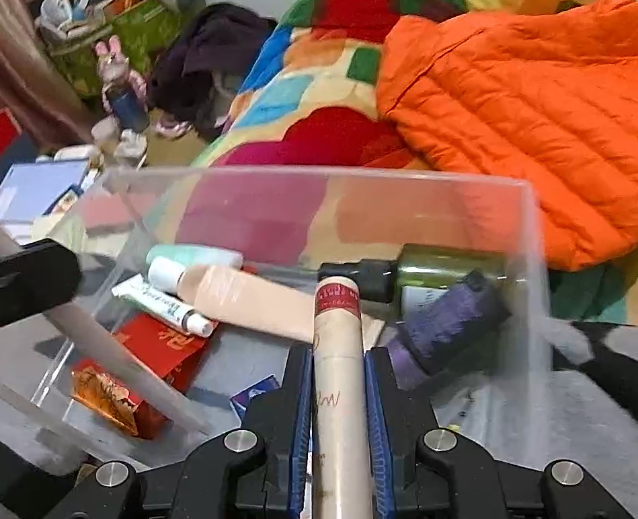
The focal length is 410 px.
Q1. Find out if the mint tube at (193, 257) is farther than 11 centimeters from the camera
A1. yes

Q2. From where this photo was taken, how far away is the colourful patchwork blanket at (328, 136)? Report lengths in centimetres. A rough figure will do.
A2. The colourful patchwork blanket at (328, 136) lies at roughly 46 centimeters from the camera.

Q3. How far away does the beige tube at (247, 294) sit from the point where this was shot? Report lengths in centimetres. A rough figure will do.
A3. Looking through the camera, the beige tube at (247, 294) is about 23 centimeters away.

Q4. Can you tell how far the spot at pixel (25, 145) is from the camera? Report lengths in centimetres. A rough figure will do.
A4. In camera coordinates, the spot at pixel (25, 145) has a depth of 91 centimeters.

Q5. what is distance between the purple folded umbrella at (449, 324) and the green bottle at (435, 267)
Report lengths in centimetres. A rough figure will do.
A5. The estimated distance from the green bottle at (435, 267) to the purple folded umbrella at (449, 324) is 4 centimeters.

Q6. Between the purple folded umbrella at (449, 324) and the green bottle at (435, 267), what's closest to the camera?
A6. Measured from the camera, the closer of the purple folded umbrella at (449, 324) and the green bottle at (435, 267) is the purple folded umbrella.

